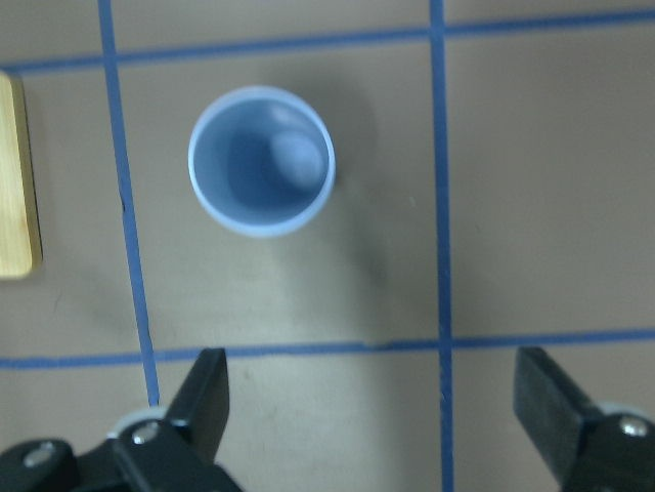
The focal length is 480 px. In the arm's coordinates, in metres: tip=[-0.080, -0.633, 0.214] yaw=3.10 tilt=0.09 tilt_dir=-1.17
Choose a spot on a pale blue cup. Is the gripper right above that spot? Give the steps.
Pale blue cup: at (260, 146)
Spot straight below the gripper: (367, 260)
Offset right in the image ~ -0.079 m
Offset up in the image ~ 0.087 m
Image right, in the arm's axes = (cos(yaw), sin(yaw)) = (cos(3.10), sin(3.10)) = (-0.999, 0.042)
Image up, in the arm's axes = (-sin(yaw), cos(yaw)) = (-0.042, -0.999)
Move = offset right * image right + offset up * image up = -0.079 * (-0.999, 0.042) + 0.087 * (-0.042, -0.999) = (0.075, -0.090) m
Target = tip + move = (-0.080, -0.633) + (0.075, -0.090) = (-0.005, -0.723) m
Distance to move = sqrt(0.075**2 + (-0.090)**2) = 0.117 m
Lined up (within 0.02 m)? 0.117 >= 0.02, so no
